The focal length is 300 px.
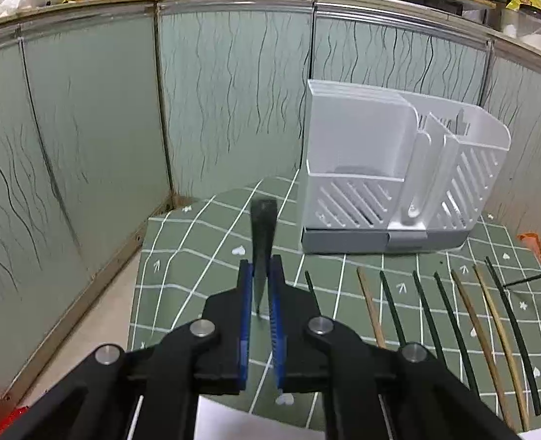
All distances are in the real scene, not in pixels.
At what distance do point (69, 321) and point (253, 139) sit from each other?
73.5cm

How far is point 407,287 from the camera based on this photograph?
320 mm

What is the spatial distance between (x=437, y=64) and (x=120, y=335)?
3.503 feet

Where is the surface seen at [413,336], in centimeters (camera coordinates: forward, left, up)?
(27.0, -14.7, -12.1)

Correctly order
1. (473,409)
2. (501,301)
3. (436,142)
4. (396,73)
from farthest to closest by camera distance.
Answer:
1. (396,73)
2. (501,301)
3. (436,142)
4. (473,409)

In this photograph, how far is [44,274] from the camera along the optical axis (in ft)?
1.794

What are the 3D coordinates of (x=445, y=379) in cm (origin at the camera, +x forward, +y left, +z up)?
(5.5, -4.1, -3.8)

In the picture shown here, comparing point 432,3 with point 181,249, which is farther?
point 432,3

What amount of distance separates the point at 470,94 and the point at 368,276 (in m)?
0.589

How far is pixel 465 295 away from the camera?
302mm

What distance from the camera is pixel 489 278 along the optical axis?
32.8 centimetres

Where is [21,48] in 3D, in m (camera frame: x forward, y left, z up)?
(0.343, 0.457, 0.304)

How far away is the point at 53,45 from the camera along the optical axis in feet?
1.361

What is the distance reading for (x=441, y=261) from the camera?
1.155ft

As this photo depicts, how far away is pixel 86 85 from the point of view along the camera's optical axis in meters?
0.544

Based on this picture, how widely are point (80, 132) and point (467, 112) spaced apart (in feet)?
2.445

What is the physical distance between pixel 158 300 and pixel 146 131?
2.215ft

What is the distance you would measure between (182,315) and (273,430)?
0.462 feet

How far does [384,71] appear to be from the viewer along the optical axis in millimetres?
629

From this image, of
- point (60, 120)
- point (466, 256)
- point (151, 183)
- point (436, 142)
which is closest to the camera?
point (436, 142)

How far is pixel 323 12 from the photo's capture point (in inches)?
22.92

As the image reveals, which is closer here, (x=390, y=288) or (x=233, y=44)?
(x=390, y=288)

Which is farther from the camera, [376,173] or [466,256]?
[466,256]
